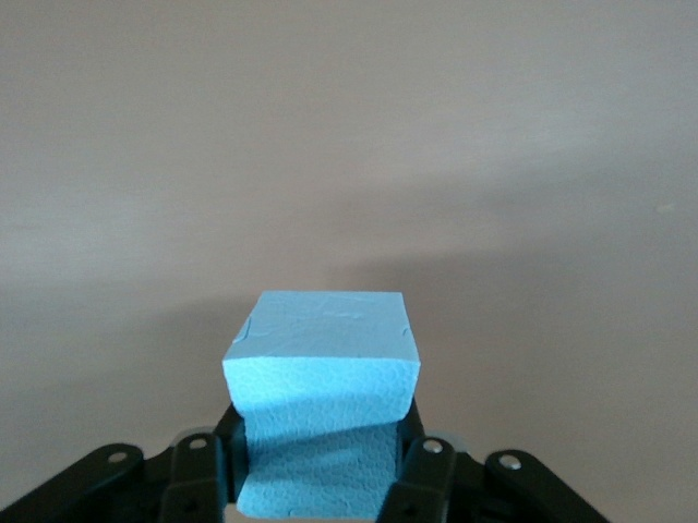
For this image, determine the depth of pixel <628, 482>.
roughly 33.7 cm
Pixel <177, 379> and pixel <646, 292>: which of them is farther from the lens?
pixel <646, 292>
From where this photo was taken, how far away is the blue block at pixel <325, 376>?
roughly 13.0 cm
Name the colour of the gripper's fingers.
Black
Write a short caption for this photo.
Gripper holding a blue foam block
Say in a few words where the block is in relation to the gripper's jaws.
Between the two jaws
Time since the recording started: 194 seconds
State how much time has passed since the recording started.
194 seconds have passed since the recording started.
